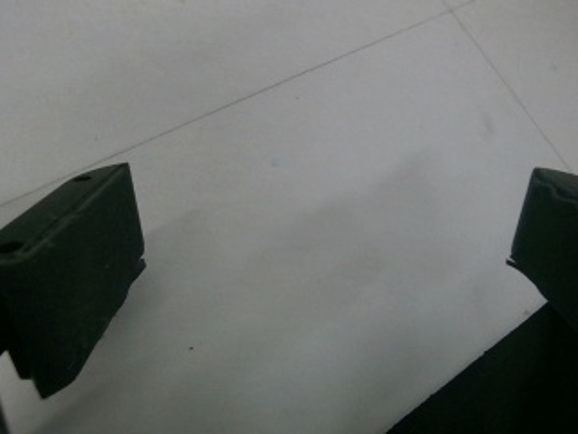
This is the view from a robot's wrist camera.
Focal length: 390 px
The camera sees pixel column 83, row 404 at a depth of 10.5 centimeters.
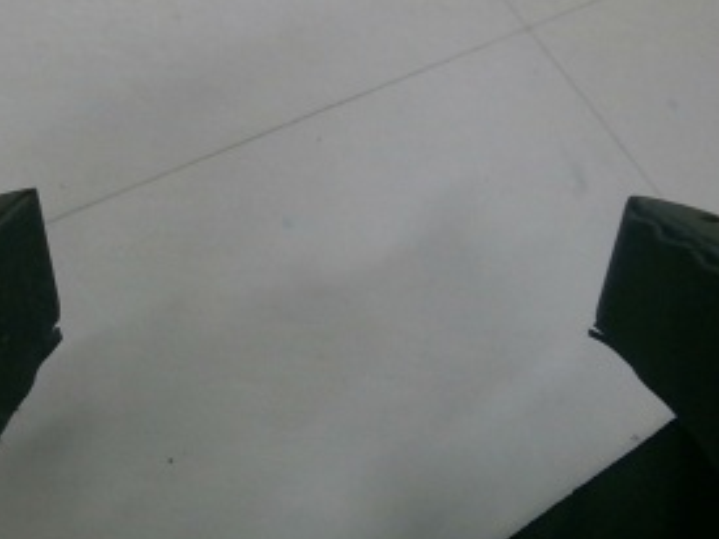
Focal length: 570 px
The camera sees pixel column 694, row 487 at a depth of 12.3 centimeters.
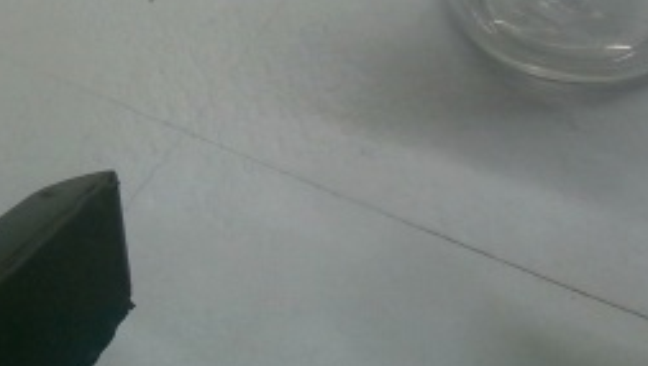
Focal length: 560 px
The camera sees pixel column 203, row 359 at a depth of 14.1 centimeters.
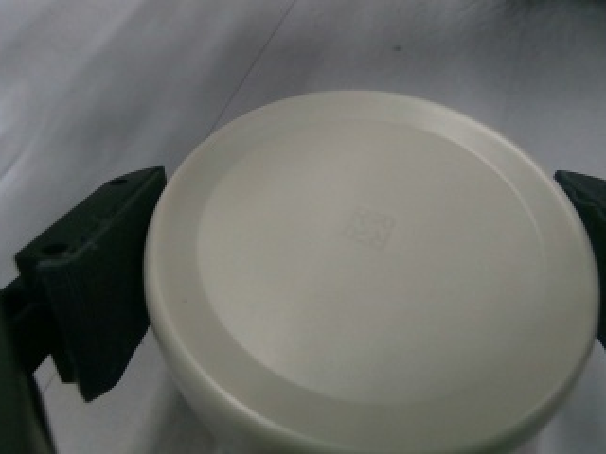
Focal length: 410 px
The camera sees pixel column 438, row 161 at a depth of 8.2 centimeters.
